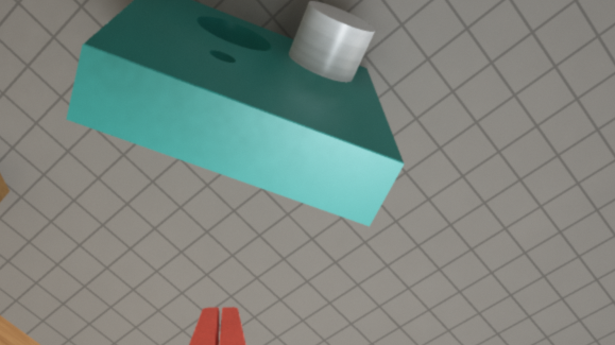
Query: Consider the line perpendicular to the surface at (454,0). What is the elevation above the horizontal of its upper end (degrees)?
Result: 90 degrees.
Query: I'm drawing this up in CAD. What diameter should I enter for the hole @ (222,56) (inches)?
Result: 0.6 inches.
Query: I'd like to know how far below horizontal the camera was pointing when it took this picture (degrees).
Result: 64 degrees.
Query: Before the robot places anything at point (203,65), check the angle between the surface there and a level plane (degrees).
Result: 90 degrees.
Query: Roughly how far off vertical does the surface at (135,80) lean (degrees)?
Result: 90 degrees.
